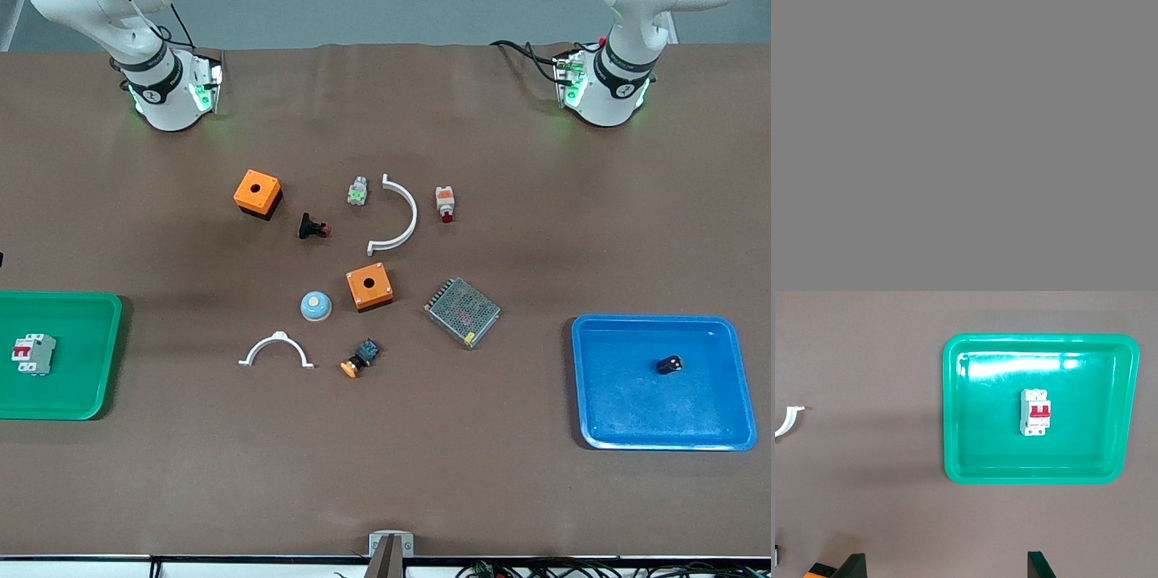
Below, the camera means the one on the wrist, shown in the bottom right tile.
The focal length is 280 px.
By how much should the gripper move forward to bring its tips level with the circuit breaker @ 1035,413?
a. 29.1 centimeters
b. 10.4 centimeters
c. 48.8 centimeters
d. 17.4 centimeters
a
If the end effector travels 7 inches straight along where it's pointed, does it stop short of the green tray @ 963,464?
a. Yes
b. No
a
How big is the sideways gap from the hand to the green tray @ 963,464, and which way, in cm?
Right by 1.2 centimeters.
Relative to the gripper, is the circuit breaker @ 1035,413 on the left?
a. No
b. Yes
a
